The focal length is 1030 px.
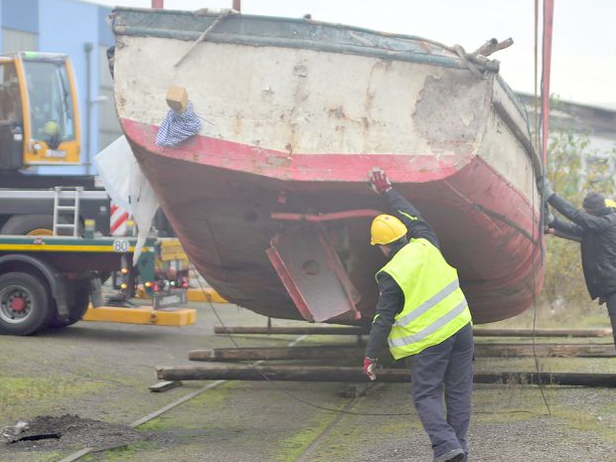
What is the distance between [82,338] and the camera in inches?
468

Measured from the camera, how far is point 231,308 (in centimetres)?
1659

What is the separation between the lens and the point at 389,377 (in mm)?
7738

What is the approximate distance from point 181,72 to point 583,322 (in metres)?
9.08

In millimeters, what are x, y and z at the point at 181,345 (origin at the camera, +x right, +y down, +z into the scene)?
(-1452, 1310, 11814)

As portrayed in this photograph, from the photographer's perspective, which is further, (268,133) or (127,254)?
(127,254)

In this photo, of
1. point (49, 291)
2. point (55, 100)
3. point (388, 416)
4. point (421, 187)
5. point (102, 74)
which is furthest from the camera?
point (102, 74)

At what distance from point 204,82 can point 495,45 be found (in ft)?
5.70

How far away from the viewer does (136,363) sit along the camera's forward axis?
10.3 meters

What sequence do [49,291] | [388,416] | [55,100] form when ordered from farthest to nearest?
[55,100] > [49,291] > [388,416]

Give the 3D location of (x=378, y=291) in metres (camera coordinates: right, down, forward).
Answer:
(0.53, 0.46, 7.79)

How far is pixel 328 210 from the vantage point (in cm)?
660

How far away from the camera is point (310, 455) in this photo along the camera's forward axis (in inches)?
242

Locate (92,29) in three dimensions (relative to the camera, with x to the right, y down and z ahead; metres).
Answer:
(-7.62, -7.15, 36.45)

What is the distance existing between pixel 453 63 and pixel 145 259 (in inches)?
251

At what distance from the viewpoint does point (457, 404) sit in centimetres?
577

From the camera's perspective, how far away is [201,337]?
12.6 meters

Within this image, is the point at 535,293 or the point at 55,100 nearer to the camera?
the point at 535,293

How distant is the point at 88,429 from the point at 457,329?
2.67 m

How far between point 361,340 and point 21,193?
4869 mm

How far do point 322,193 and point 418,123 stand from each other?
76 cm

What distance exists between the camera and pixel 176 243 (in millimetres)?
12138
